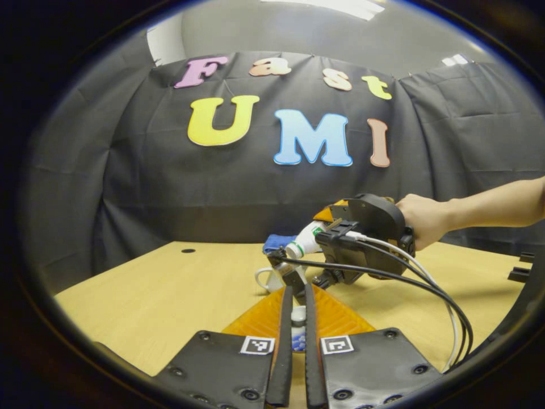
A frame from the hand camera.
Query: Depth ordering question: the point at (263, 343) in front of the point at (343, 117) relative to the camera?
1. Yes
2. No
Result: 1
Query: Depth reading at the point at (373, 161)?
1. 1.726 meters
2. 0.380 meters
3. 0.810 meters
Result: 3
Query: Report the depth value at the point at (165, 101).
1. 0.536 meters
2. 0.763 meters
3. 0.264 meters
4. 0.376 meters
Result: 2
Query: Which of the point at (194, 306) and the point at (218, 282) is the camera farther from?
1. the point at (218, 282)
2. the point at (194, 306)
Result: 1
